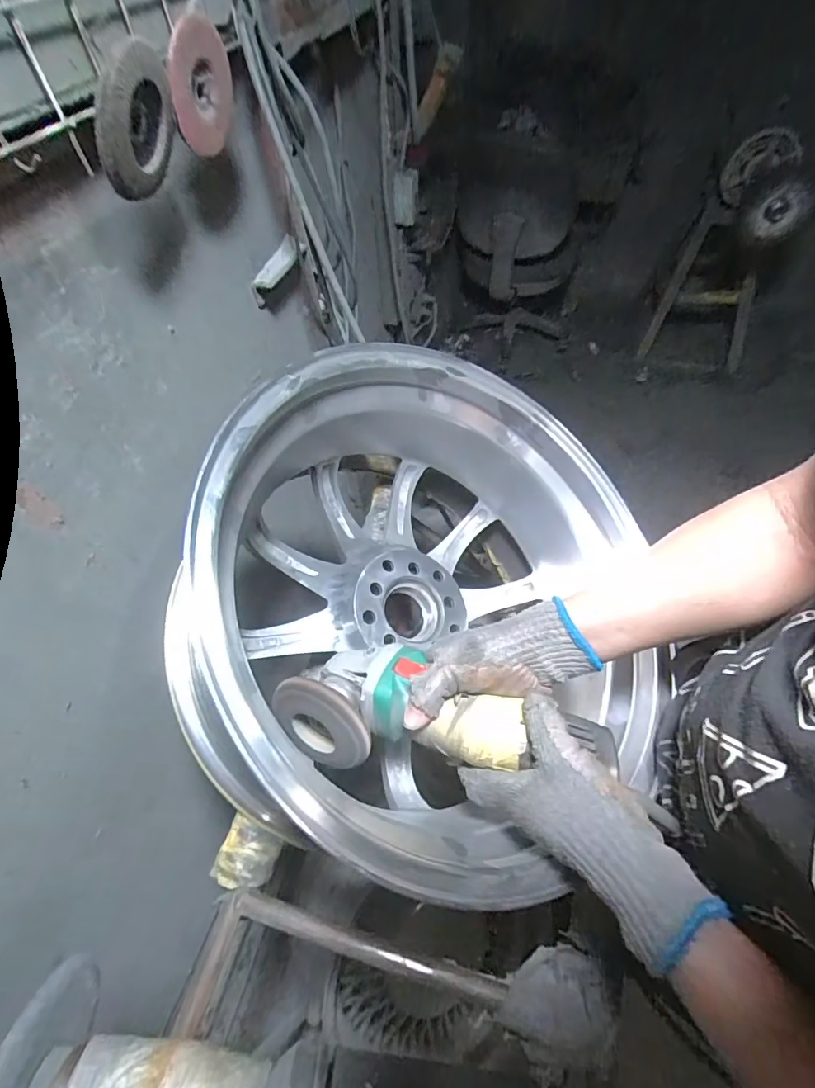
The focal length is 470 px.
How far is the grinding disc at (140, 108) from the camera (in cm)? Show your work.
Edges: (135, 36), (135, 201)
Physical size ~ 13.2 cm
Size in the image = 201 - 36 = 165 px
Distance = focal length * physical size / size in the image = 470 * 13.2 / 165 = 37.6 cm
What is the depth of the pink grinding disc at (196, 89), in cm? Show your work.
Edges: (189, 3), (213, 157)
Physical size ~ 14.5 cm
Size in the image = sqrt((213 - 189)**2 + (157 - 3)**2) = 156 px
Distance = focal length * physical size / size in the image = 470 * 14.5 / 156 = 43.7 cm
